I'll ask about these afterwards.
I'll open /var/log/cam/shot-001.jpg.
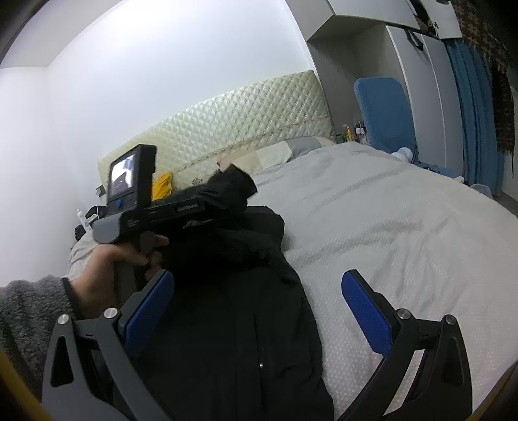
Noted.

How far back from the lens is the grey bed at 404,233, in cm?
Around 30.4 centimeters

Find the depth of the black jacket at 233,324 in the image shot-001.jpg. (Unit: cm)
Around 24.2 centimeters

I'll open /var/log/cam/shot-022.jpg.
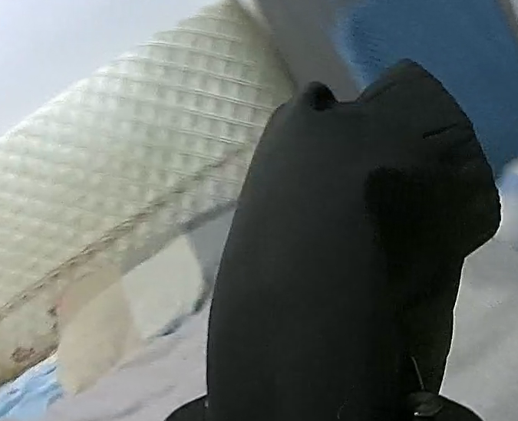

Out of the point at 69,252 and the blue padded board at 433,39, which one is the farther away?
The point at 69,252

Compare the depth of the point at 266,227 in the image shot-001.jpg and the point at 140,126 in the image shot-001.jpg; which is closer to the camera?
The point at 266,227 in the image shot-001.jpg

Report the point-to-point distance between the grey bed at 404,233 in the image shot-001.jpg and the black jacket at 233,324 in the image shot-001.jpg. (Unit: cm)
Around 34.1 centimeters

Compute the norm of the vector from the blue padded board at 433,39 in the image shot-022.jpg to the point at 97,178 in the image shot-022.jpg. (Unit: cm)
Around 80.9 centimeters

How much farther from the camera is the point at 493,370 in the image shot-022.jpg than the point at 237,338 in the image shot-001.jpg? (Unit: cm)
18.5 centimeters

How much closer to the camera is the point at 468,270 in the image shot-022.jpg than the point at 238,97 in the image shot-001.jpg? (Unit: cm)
52.7 centimeters

